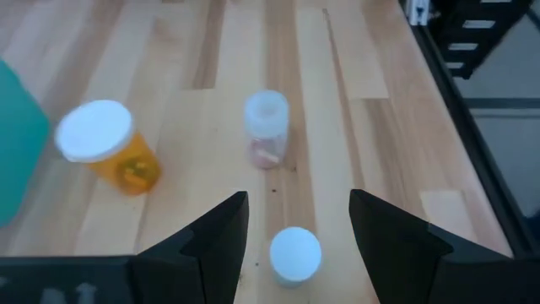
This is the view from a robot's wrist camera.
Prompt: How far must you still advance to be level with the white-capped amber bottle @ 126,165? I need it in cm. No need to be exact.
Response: Close to 7 centimeters.

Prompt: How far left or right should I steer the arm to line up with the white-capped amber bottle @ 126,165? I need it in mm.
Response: About 109 millimeters left, I think.

